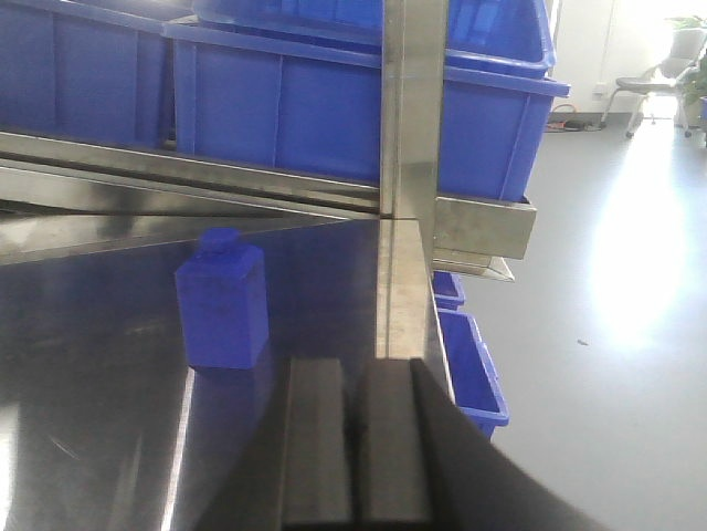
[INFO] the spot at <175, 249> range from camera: 542 mm
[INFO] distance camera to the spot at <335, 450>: 86 mm
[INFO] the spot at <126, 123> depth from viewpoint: 714 mm
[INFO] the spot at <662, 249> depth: 2374 mm
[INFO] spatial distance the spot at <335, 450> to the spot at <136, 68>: 709 mm
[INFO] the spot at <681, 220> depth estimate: 2663 mm
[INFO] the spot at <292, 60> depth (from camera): 627 mm
